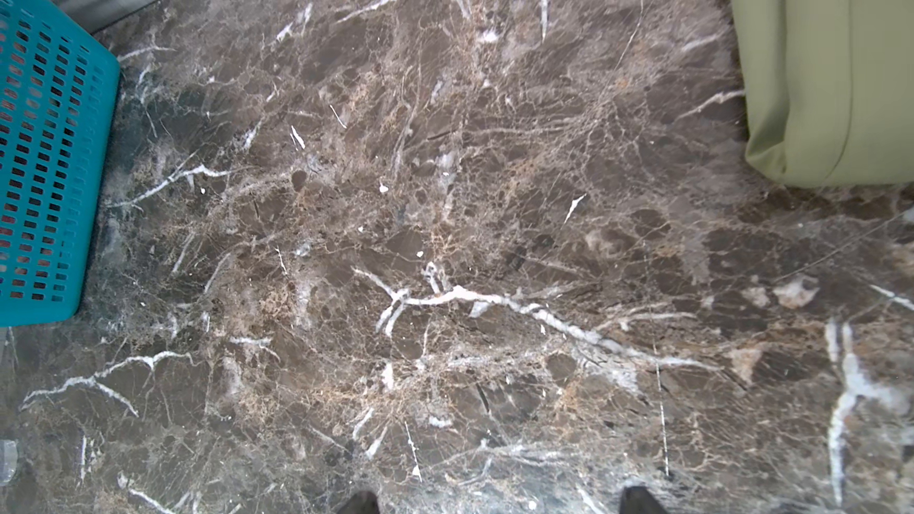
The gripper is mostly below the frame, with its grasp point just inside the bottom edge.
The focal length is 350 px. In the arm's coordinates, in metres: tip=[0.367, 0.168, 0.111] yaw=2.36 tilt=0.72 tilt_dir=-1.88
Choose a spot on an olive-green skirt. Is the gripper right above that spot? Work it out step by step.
Olive-green skirt: pixel (878, 84)
Spot straight below the gripper: (567, 439)
Error right in the picture ~ 0.123 m
Error up in the picture ~ 0.128 m
Picture right, in the arm's axes = (cos(yaw), sin(yaw)) = (cos(2.36), sin(2.36)) = (-0.710, 0.704)
Picture up, in the arm's axes = (-sin(yaw), cos(yaw)) = (-0.704, -0.710)
Move = error right * picture right + error up * picture up = 0.123 * (-0.710, 0.704) + 0.128 * (-0.704, -0.710) = (-0.177, -0.004) m
Target = tip + move = (0.367, 0.168) + (-0.177, -0.004) = (0.190, 0.164) m
Length of the move = sqrt((-0.177)**2 + (-0.004)**2) = 0.177 m
Lined up (within 0.02 m)? 0.177 >= 0.02, so no
